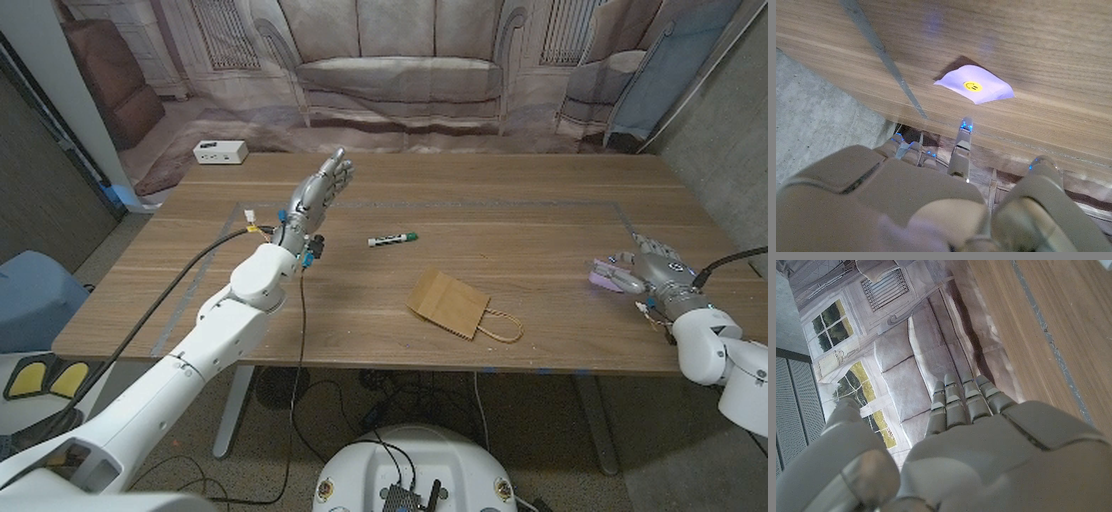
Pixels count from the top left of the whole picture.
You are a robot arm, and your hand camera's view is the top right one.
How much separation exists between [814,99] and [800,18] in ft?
0.835

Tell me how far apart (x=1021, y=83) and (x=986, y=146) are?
0.514 m

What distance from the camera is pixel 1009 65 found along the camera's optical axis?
0.144 m

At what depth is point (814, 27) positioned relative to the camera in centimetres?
18.1

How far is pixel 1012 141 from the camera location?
427 millimetres

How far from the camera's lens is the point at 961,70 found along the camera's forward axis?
0.159 metres

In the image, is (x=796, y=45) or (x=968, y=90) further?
(x=796, y=45)

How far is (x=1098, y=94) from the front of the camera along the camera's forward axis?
0.476 ft

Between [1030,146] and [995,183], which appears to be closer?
[1030,146]

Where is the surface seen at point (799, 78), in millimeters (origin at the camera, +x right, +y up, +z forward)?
(-295, 89, 328)

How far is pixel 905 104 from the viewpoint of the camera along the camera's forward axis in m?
0.379

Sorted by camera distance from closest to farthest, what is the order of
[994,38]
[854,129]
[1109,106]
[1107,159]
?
[994,38], [1109,106], [1107,159], [854,129]

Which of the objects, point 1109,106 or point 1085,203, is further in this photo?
point 1085,203

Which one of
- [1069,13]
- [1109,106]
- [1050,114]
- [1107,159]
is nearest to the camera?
[1069,13]

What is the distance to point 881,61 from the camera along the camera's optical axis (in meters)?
0.211

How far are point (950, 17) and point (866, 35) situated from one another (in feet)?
0.326

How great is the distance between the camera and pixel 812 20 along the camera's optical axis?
0.553 ft

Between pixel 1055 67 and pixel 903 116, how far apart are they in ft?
1.528

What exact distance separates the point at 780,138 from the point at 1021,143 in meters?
0.553

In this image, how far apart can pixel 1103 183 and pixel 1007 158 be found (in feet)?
1.294

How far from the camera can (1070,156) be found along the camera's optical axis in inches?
15.94

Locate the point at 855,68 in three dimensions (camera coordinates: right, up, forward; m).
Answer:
(-0.140, 0.085, 0.254)

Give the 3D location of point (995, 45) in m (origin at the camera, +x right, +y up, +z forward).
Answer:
(0.042, 0.060, 0.126)
